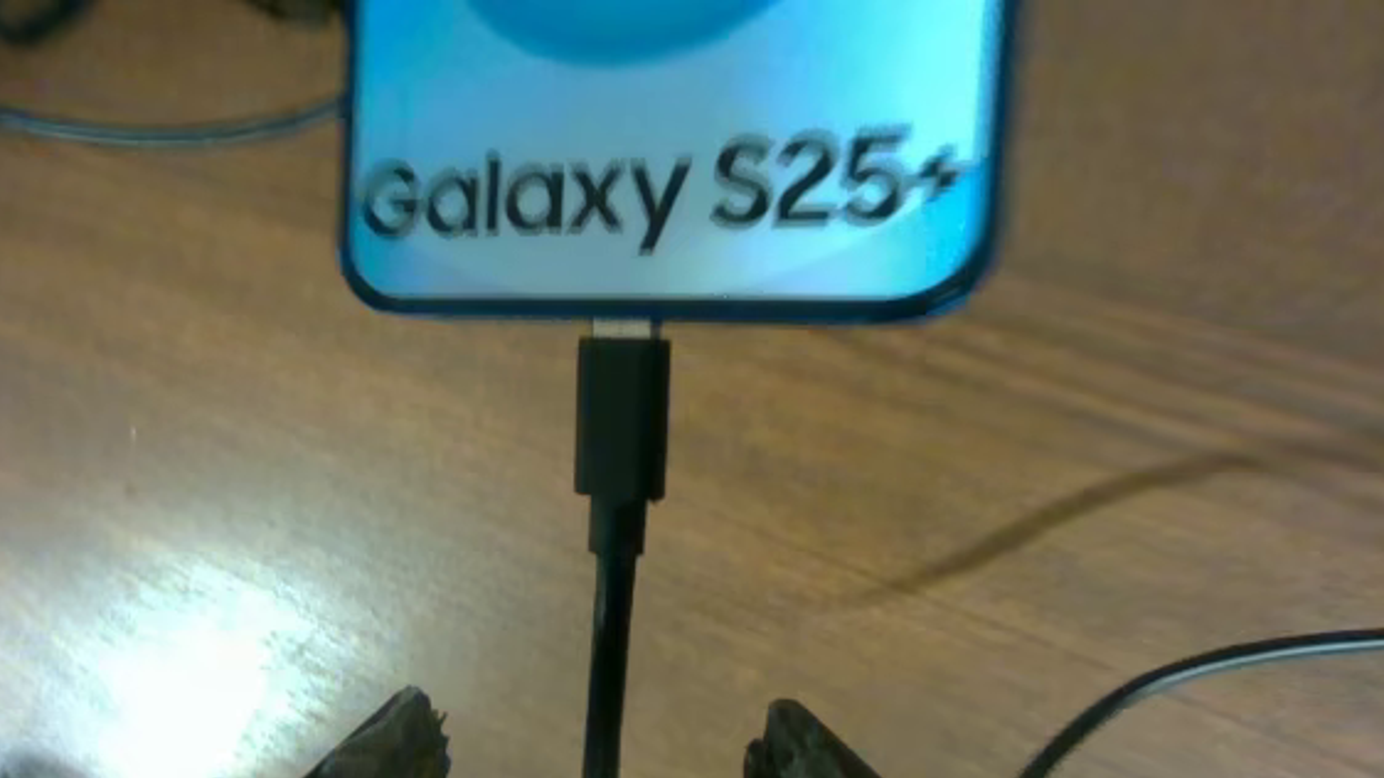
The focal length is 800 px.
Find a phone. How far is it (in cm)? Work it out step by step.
Position in the image: (629, 158)
Endpoints: (346, 161), (1001, 161)
Span in the image = 1001 - 346 = 655 px
Physical span ≈ 7.4 cm
Depth = focal length × physical span / span in the image = 800 × 7.4 / 655 = 9.0 cm
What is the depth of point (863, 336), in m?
0.273
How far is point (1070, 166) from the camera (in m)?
0.257
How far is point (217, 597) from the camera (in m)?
0.359
